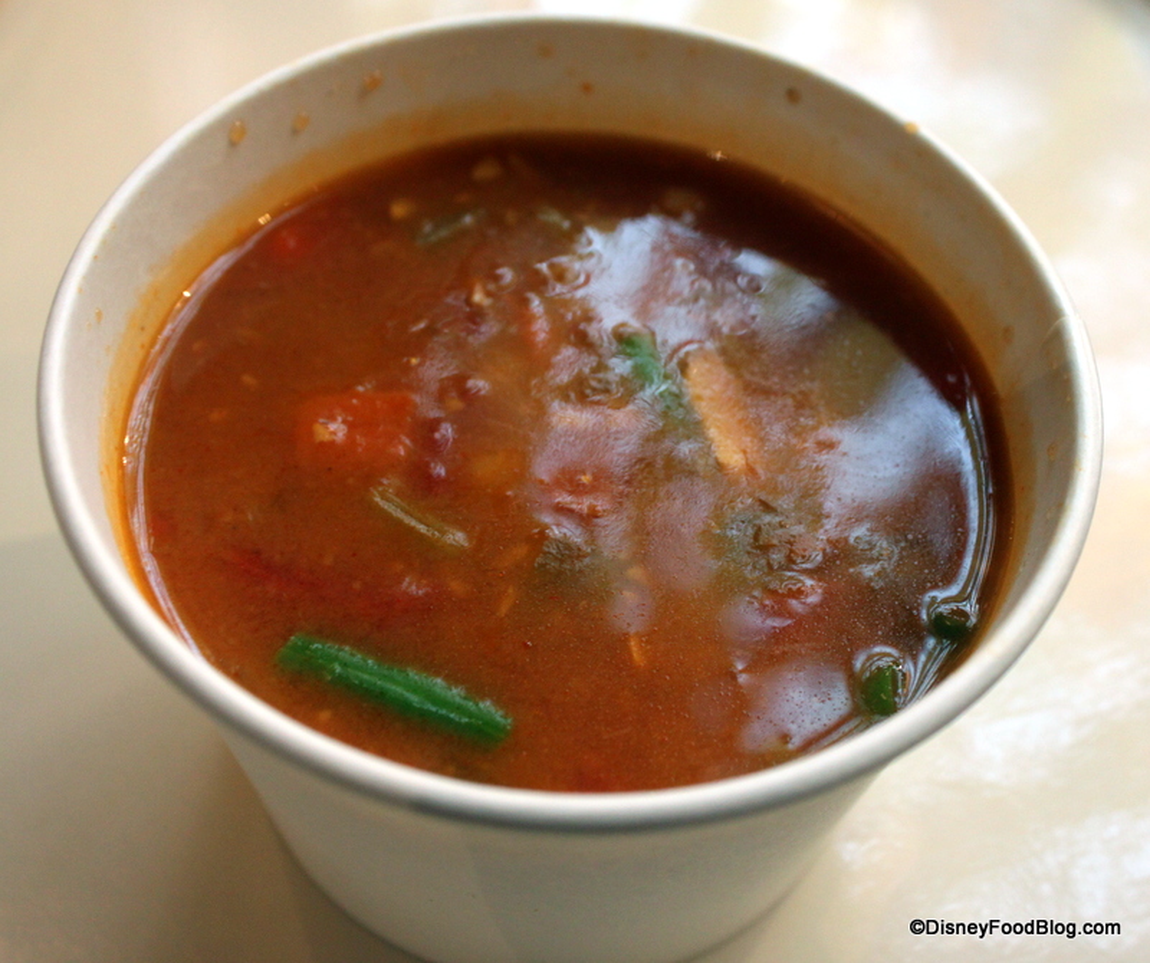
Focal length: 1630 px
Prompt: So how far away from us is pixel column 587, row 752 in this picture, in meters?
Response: around 0.16 m

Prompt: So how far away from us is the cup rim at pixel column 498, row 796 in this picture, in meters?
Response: around 0.13 m

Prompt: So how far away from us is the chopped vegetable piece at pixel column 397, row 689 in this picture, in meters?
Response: around 0.17 m

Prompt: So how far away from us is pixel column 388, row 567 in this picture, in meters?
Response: around 0.18 m

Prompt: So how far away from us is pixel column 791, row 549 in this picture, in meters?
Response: around 0.18 m

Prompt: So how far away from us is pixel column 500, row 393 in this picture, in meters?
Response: around 0.19 m

